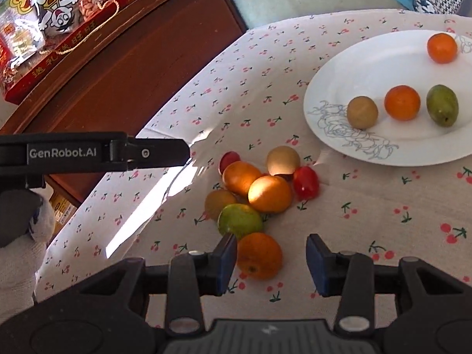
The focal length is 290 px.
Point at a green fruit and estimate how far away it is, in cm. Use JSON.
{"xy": [442, 103], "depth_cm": 18.2}
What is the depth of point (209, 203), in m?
0.230
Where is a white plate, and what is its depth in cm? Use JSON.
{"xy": [384, 62], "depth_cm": 27.9}
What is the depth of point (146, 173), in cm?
33.6
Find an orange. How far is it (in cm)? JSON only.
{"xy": [258, 257], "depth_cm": 17.6}
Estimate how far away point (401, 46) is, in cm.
27.9
